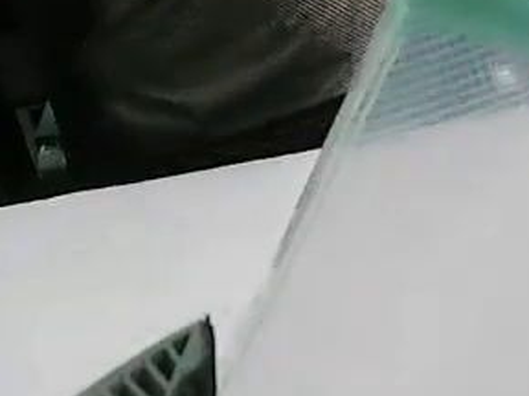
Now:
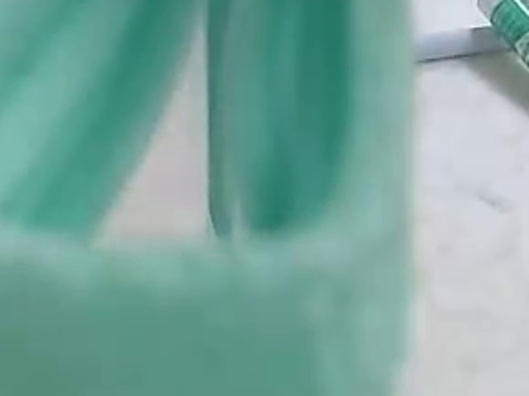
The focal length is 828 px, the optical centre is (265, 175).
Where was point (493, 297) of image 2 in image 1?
out of view
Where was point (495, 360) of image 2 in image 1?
out of view
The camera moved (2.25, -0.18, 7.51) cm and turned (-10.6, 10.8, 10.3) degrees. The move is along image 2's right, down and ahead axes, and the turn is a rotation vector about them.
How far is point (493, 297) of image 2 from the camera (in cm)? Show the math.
In image 1: out of view, so can't triangulate
Depth by eye: about 26.3 cm
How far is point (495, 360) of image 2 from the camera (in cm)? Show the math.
In image 1: out of view, so can't triangulate
Depth by eye: about 24.6 cm
